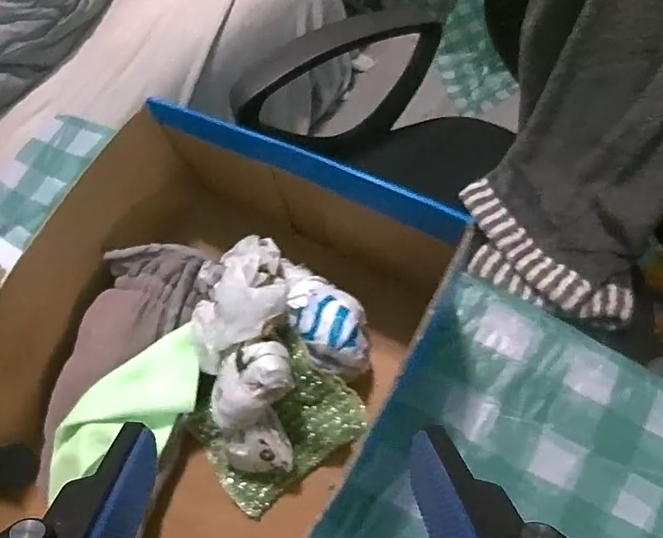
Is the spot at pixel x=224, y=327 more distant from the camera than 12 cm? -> Yes
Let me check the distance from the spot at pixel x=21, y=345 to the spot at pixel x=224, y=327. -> Roughly 14.9 cm
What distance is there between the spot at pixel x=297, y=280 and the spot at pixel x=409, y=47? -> Roughly 133.8 cm
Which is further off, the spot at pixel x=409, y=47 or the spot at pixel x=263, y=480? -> The spot at pixel x=409, y=47
